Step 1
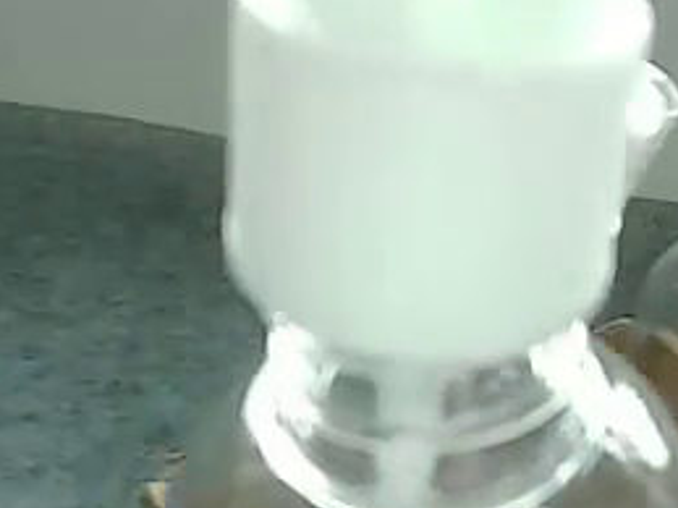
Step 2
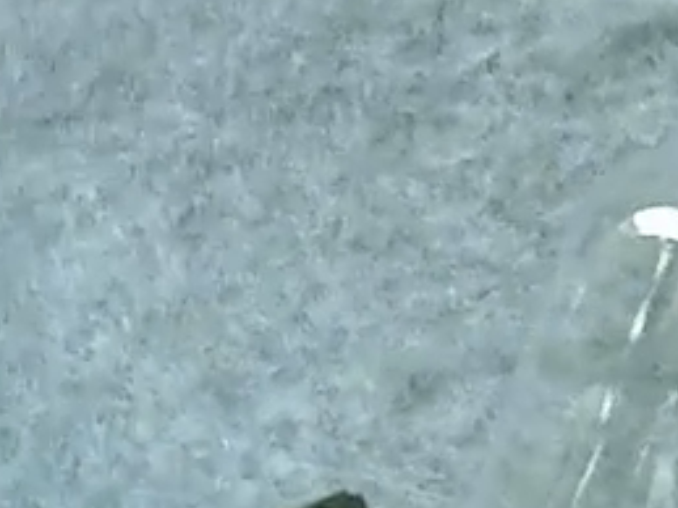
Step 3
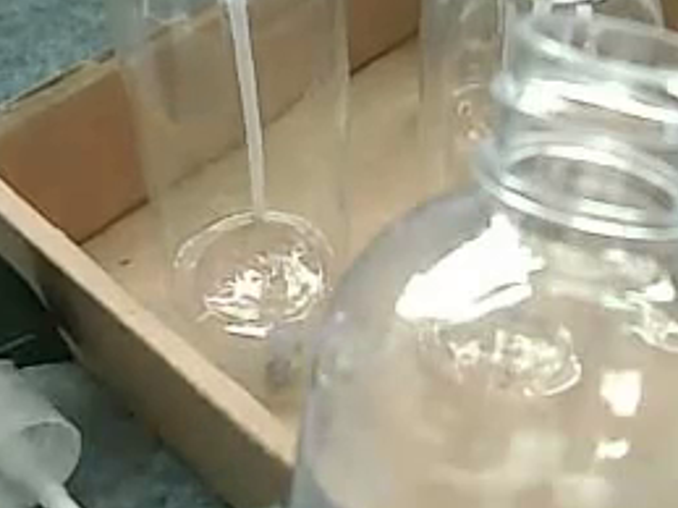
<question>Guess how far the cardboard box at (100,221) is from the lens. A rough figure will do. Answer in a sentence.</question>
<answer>It's 28 cm away.</answer>
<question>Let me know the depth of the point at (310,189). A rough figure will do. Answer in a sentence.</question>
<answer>I'd estimate 23 cm.</answer>
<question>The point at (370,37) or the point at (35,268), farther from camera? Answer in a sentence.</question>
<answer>I think the point at (370,37).</answer>
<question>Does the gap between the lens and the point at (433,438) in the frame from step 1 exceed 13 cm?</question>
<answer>Nope</answer>
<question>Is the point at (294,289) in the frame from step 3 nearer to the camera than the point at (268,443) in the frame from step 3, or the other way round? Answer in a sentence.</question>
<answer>That's the point at (268,443) in the frame from step 3.</answer>
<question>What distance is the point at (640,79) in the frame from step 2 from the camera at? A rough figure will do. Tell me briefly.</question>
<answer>Depth: 21 cm.</answer>
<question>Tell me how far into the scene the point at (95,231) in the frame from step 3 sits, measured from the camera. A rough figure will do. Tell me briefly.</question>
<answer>Roughly 28 cm.</answer>
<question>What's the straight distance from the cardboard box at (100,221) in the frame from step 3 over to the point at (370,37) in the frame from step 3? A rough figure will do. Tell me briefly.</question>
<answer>8 cm</answer>
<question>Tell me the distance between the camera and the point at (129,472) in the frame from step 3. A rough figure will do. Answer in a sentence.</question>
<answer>The camera is 24 cm from the point at (129,472) in the frame from step 3.</answer>
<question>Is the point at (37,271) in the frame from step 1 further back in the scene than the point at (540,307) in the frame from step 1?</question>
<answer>Yep</answer>
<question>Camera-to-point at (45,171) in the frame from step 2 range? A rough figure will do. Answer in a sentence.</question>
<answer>I'd estimate 30 cm.</answer>
